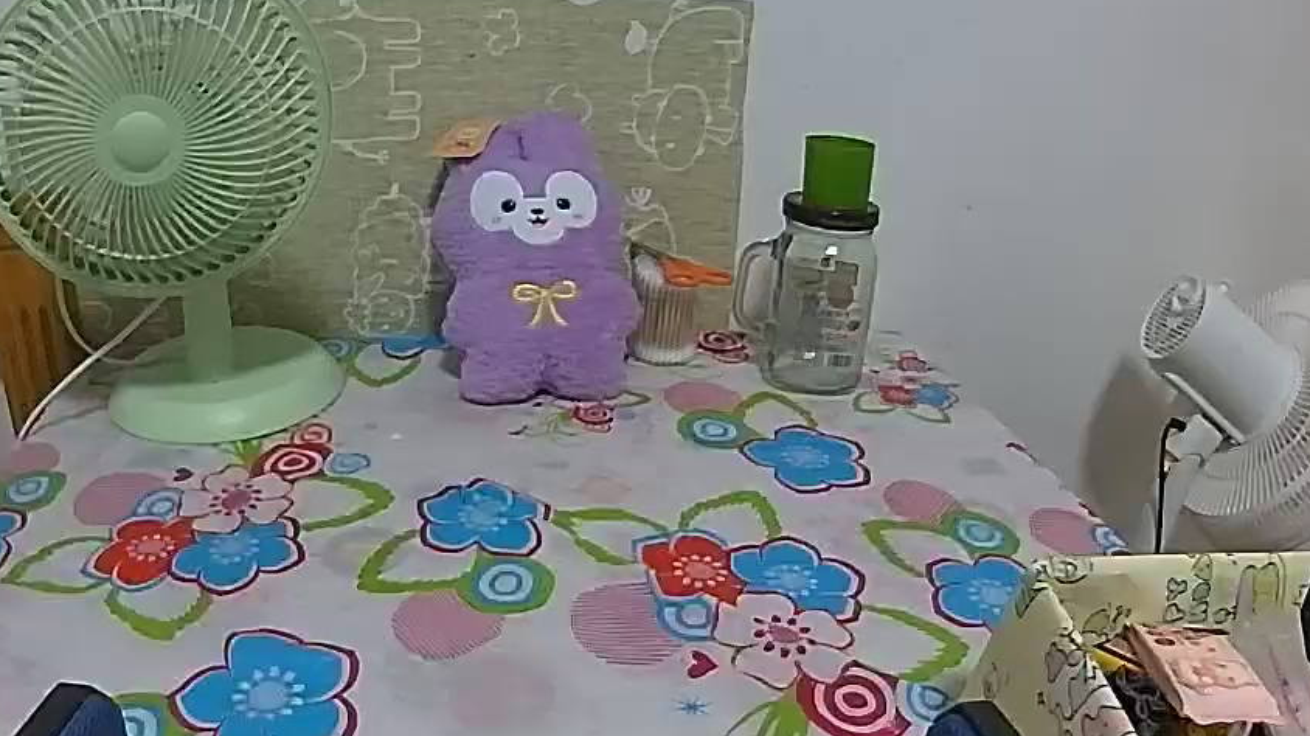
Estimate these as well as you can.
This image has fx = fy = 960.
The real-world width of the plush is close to 12.5 cm.
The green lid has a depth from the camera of 62.8 cm.
